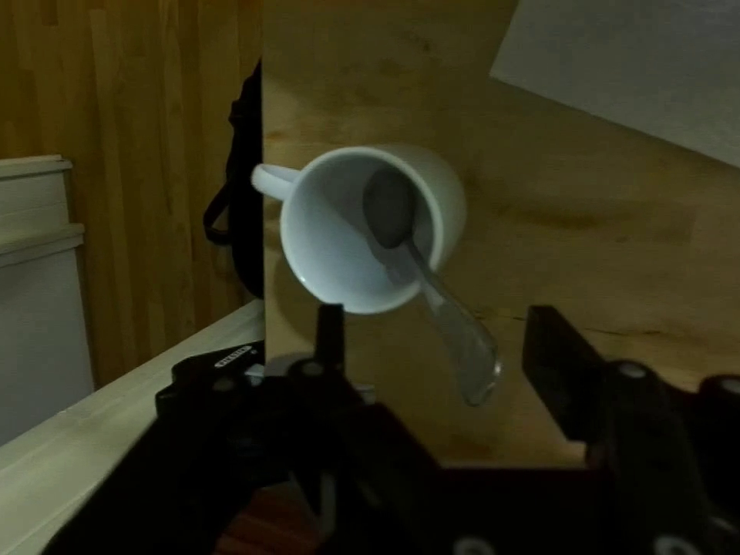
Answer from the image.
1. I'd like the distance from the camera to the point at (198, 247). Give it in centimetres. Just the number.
150.6
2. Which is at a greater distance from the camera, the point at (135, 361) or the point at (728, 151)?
point at (135, 361)
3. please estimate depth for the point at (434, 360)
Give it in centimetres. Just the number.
38.2
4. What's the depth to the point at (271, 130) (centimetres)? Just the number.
37.5
